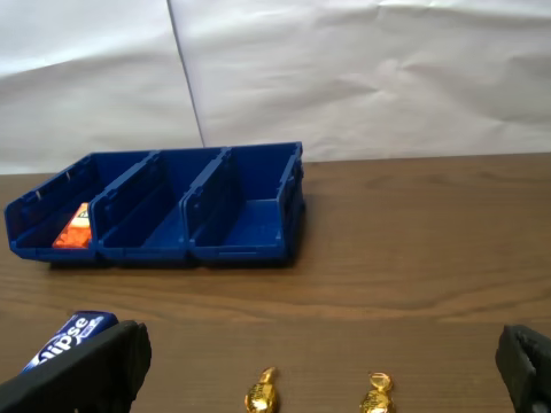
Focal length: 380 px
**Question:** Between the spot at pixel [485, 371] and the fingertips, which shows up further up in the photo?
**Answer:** The fingertips.

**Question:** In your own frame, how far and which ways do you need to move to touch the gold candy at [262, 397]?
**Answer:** Left: 46 millimeters, down: 158 millimeters, forward: 89 millimeters.

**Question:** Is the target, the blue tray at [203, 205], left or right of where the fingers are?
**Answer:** Left.

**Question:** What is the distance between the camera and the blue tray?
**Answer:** 396 millimeters.

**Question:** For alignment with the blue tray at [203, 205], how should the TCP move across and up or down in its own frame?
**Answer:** Left: 136 millimeters, down: 110 millimeters.

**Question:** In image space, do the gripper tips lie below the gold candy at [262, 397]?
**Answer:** No.

